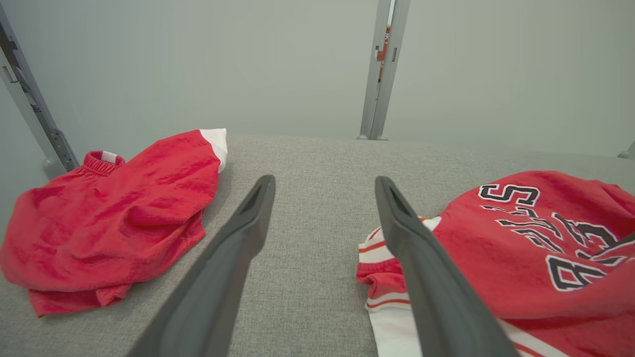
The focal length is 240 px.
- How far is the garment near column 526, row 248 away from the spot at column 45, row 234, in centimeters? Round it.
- About 37 cm apart.
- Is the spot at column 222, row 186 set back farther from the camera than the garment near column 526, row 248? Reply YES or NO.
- YES
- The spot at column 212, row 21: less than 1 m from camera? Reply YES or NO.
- YES
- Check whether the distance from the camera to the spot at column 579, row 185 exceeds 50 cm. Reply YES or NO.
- NO
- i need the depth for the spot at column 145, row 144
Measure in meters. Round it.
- I'd say 0.78 m.
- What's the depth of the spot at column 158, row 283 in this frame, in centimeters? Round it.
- Close to 19 cm.
